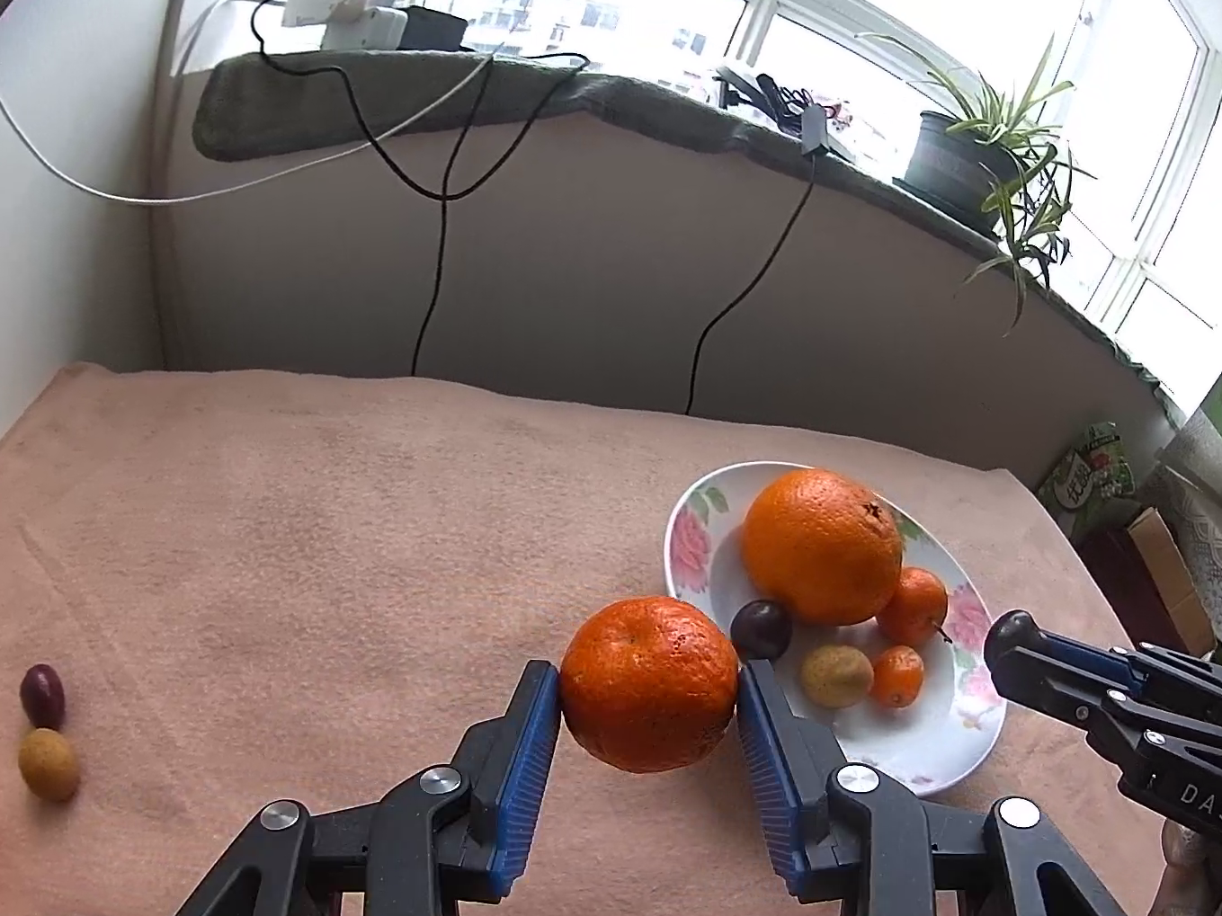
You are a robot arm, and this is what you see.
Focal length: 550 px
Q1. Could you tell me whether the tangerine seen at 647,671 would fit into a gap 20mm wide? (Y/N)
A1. N

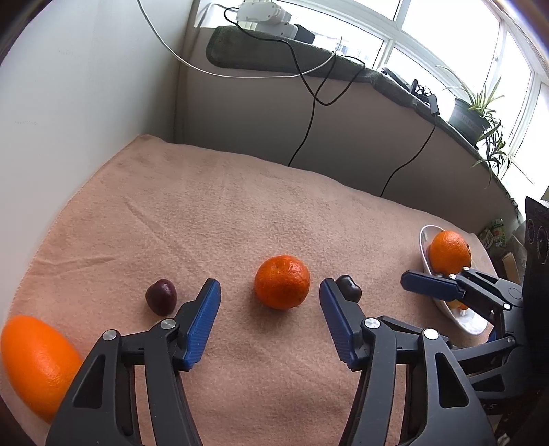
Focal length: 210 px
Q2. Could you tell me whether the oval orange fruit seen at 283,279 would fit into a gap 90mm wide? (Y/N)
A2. Y

